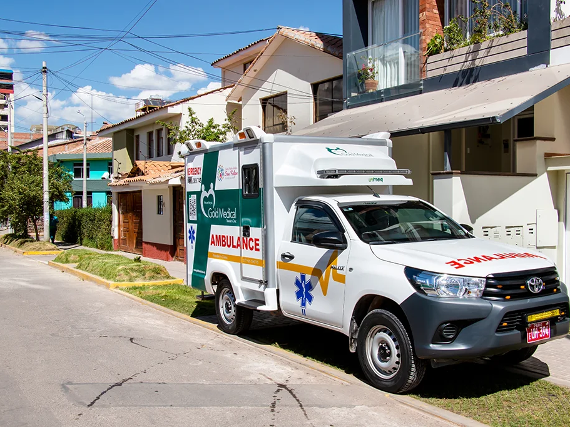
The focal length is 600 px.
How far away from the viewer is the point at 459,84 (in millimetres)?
11645

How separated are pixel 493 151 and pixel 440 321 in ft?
28.7

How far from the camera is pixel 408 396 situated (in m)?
6.02

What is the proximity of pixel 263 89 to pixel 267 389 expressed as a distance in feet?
51.7

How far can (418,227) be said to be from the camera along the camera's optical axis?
7.07 m

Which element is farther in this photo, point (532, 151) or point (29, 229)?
point (29, 229)

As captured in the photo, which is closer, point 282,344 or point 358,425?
point 358,425

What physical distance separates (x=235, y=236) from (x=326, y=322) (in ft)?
7.28

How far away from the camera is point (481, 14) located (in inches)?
454

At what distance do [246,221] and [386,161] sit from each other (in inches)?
84.3

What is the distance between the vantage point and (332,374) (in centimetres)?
685

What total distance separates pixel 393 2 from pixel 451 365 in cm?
1032

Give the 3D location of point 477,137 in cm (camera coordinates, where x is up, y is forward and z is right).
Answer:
(165, 1301, 419)

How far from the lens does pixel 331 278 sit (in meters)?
6.79

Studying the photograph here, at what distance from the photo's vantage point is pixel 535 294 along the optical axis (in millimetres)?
5831

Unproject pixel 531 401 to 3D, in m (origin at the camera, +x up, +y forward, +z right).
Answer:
(-1.83, 5.80, 2.40)

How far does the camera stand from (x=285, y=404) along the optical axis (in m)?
5.81

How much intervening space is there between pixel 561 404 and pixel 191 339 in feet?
16.6

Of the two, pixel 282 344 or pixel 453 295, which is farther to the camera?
pixel 282 344

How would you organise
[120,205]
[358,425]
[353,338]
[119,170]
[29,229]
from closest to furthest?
[358,425], [353,338], [120,205], [119,170], [29,229]

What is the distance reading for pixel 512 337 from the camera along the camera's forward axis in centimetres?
559

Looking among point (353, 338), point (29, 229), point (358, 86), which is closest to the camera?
point (353, 338)

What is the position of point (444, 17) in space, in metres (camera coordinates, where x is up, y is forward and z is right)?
(4.29, 13.04, 3.49)
